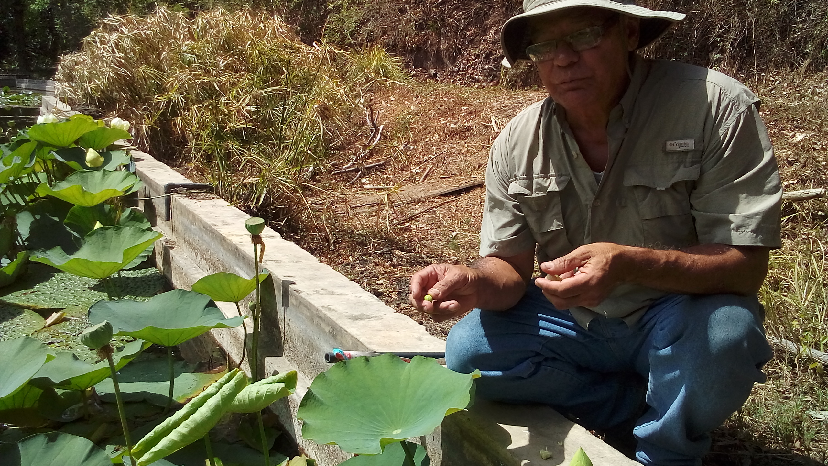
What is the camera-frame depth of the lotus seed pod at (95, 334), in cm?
150.8
